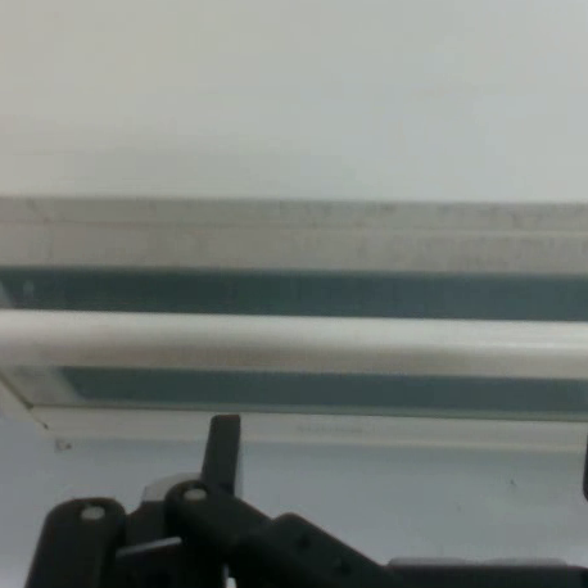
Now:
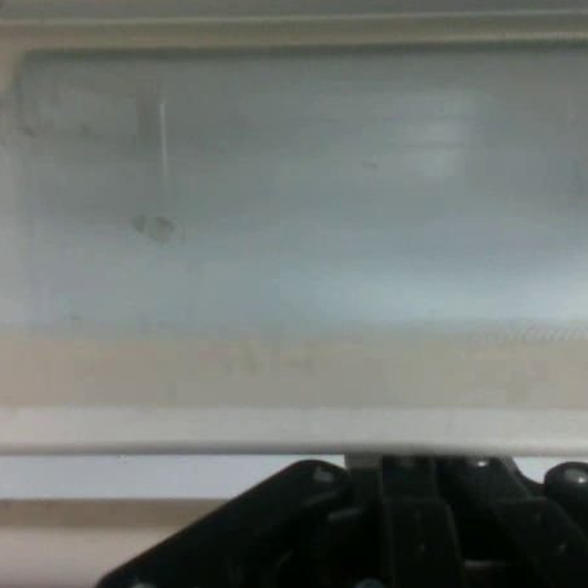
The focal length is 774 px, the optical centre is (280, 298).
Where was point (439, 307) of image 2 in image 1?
out of view
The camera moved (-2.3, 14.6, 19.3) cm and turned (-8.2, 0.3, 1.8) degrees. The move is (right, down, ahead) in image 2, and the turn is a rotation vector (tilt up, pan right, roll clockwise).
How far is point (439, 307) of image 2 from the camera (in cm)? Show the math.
Same point in image 1: out of view, so can't triangulate
Estimated depth ≈ 32.2 cm
